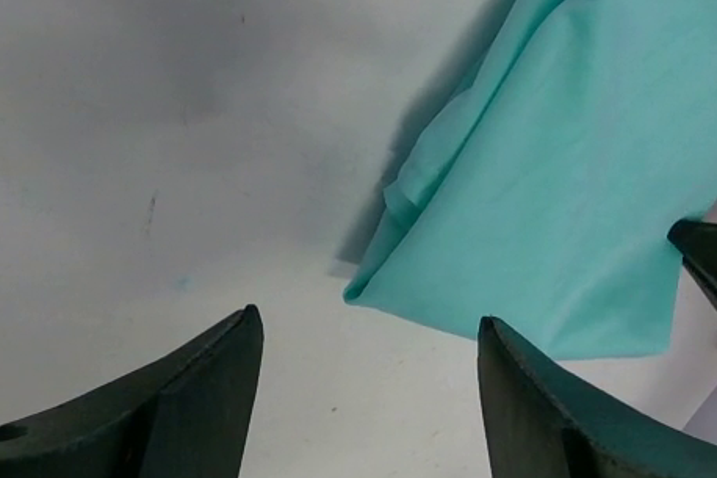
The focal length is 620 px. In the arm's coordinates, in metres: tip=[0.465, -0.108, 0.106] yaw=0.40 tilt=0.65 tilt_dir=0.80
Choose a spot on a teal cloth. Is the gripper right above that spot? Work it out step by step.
Teal cloth: at (616, 105)
Where the gripper would land: (226, 175)
Offset right in the picture: about 0.160 m
Offset up in the picture: about 0.000 m
Picture right, in the arm's axes = (cos(yaw), sin(yaw)) = (cos(0.40), sin(0.40)) = (0.921, 0.389)
Picture up, in the arm's axes = (-sin(yaw), cos(yaw)) = (-0.389, 0.921)
Move = offset right * picture right + offset up * picture up = 0.160 * (0.921, 0.389) + 0.000 * (-0.389, 0.921) = (0.147, 0.062) m
New position = tip + move = (0.465, -0.108) + (0.147, 0.062) = (0.612, -0.046) m
Length of the move = sqrt(0.147^2 + 0.062^2) = 0.160 m
Lined up (within 0.02 m)? 0.160 >= 0.02, so no
